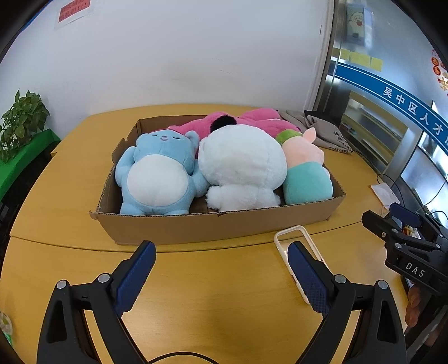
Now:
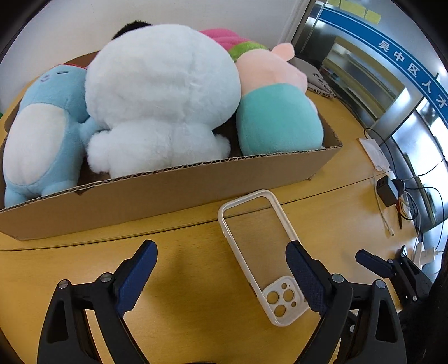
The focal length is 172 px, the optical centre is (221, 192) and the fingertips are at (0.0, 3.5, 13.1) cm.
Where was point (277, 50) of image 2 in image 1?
[306, 135]
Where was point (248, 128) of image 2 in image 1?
[290, 189]
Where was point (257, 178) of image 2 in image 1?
[295, 218]
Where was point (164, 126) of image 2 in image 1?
[255, 189]
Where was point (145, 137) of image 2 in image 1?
[246, 193]
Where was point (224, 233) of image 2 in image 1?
[277, 248]
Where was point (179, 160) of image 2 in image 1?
[259, 205]
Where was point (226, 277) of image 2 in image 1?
[279, 273]
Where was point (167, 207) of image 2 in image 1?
[247, 231]
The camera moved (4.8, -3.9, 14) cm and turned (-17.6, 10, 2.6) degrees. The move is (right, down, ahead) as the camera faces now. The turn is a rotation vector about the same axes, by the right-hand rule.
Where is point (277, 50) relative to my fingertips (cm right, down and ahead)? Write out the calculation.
Same point in image 1: (306, 135)
Lens distortion: too large to triangulate
Depth ≈ 16.5 cm
Right of the camera ≈ 7.7 cm
Down from the camera ≈ -19.5 cm
From the fingertips = (right, down, depth) - fingertips = (7.7, -19.5, 16.5) - (0.0, 3.5, 13.1) = (7.7, -23.0, 3.4) cm
Would closing now pinch that exact spot? no
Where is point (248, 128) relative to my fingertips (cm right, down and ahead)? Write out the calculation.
Same point in image 1: (290, 189)
Lens distortion: too large to triangulate
Depth ≈ 17.2 cm
Right of the camera ≈ 2.9 cm
Down from the camera ≈ -6.8 cm
From the fingertips = (right, down, depth) - fingertips = (2.9, -6.8, 17.2) - (0.0, 3.5, 13.1) = (2.9, -10.3, 4.1) cm
Would closing now pinch that exact spot? no
